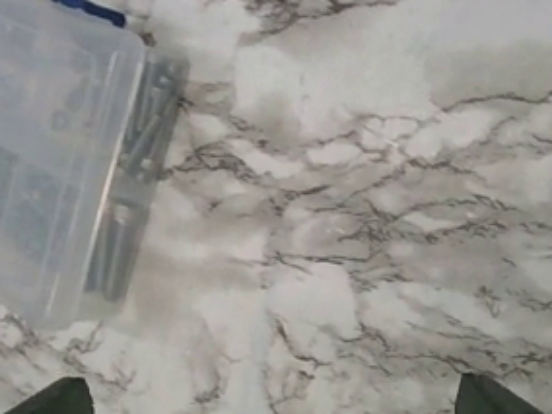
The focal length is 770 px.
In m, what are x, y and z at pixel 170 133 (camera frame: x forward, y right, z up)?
(0.353, -0.048, 0.033)

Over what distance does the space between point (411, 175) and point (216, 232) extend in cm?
9.5

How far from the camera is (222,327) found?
1.085 feet

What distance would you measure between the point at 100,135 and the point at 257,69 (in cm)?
7.1

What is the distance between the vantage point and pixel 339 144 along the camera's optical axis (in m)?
0.30

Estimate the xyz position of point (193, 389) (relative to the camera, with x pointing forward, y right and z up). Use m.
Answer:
(0.339, -0.037, -0.082)

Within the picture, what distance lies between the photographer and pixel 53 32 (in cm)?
34.0

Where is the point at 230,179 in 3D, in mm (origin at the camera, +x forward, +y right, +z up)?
(332, -19, 11)

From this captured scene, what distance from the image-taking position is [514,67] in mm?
262

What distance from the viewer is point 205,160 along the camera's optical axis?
1.119 feet

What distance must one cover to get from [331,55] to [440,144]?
2.36 inches

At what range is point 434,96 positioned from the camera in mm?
278

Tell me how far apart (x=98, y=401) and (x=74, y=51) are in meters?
0.17

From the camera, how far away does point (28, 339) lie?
16.20 inches

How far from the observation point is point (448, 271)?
27.1cm

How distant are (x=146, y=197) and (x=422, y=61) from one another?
144 mm

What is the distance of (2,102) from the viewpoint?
359 mm

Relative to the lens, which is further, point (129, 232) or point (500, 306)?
point (129, 232)

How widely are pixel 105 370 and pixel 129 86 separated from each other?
142 mm
